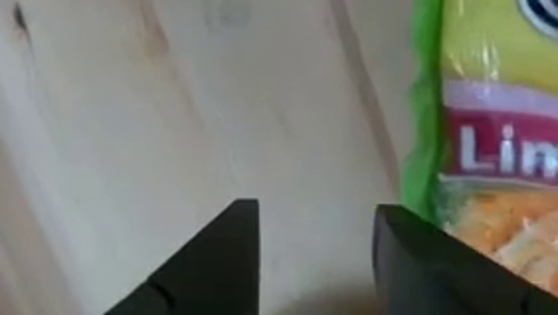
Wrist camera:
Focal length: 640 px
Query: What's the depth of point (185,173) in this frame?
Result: Approx. 16.2 cm
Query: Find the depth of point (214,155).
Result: Approx. 16.0 cm
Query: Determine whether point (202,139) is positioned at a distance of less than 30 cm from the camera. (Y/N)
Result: Y
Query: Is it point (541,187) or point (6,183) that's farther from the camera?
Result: Point (6,183)
